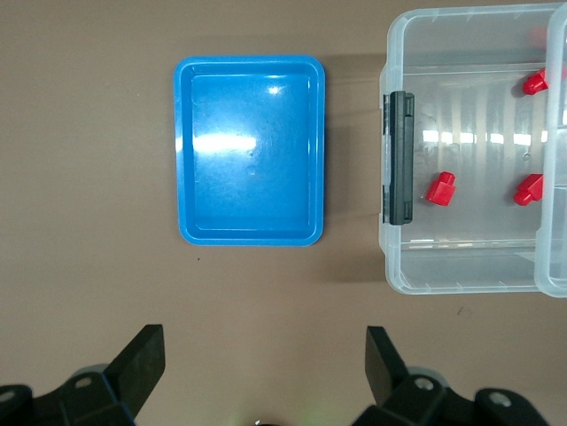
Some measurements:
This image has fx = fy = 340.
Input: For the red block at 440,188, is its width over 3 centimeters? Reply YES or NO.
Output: YES
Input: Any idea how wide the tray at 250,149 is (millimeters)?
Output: 262 millimeters
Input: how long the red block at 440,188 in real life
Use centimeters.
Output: 6.2 centimeters
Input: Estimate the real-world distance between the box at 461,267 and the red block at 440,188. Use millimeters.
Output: 142 millimeters
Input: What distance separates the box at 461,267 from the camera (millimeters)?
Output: 596 millimeters
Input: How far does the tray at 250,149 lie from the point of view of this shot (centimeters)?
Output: 63.2 centimeters
